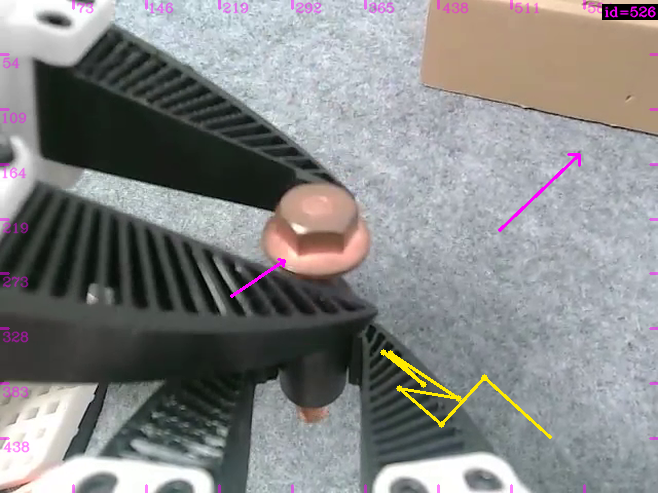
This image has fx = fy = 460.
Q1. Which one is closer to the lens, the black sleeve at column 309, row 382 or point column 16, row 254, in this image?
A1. point column 16, row 254

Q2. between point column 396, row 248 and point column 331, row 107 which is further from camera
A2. point column 331, row 107

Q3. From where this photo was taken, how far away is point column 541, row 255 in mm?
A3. 242

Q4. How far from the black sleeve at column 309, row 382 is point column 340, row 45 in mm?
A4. 271

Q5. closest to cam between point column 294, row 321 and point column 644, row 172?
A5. point column 294, row 321

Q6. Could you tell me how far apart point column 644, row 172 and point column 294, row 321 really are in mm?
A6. 261

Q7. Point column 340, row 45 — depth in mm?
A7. 324

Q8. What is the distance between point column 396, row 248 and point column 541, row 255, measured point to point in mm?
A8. 75

